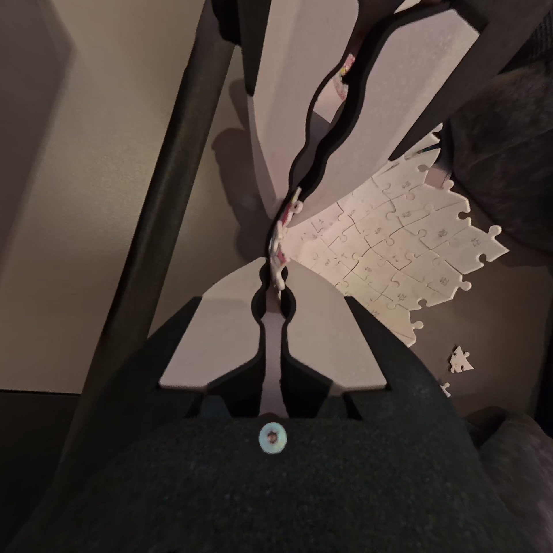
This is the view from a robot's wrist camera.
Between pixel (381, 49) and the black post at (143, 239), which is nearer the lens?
Pixel (381, 49).
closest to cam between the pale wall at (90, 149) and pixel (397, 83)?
Pixel (397, 83).
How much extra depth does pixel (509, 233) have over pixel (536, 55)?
15.5 cm.
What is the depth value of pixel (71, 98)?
12.5 cm.
